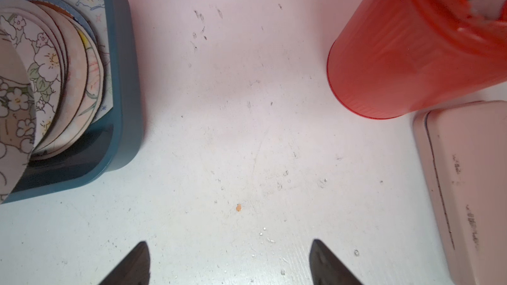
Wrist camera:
the pale pink case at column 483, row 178 distance along gripper axis - 8.9 cm
fingertip-to-pale pink case lateral offset - Right 22.0 cm
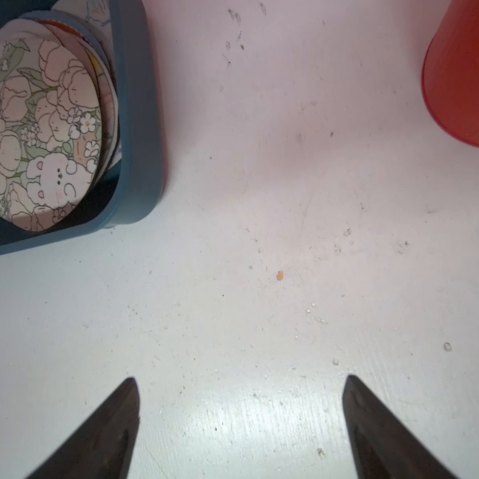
the floral coaster at column 36, row 147 distance along gripper axis - 22.2 cm
fingertip-to-floral coaster at column 36, row 147 lateral offset - Left 21.6 cm
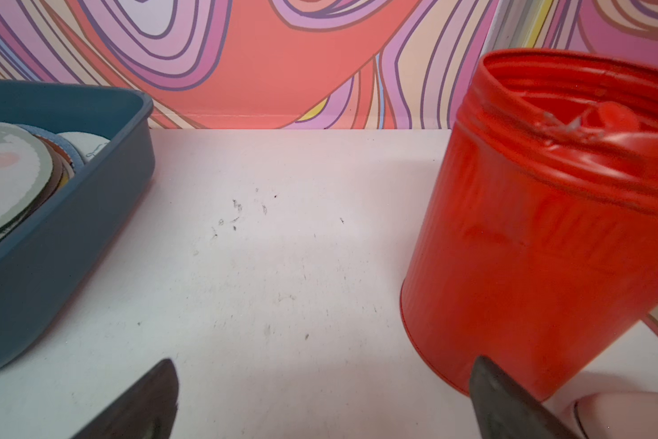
the red cup distance along gripper axis - 2.7 cm
fingertip-to-red cup lateral offset - Right 8.8 cm
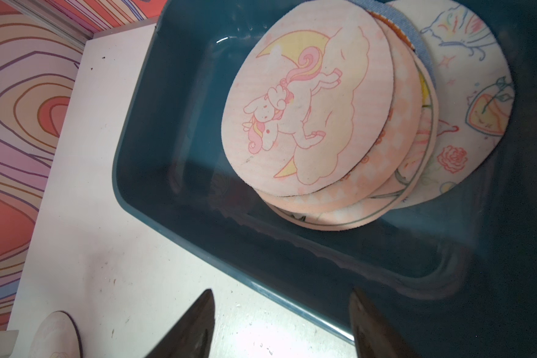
the pink rabbit coaster at column 308, row 101 distance along gripper axis - 13.6 cm
fingertip-to-pink rabbit coaster at column 308, row 101 lateral offset - Right 2.1 cm
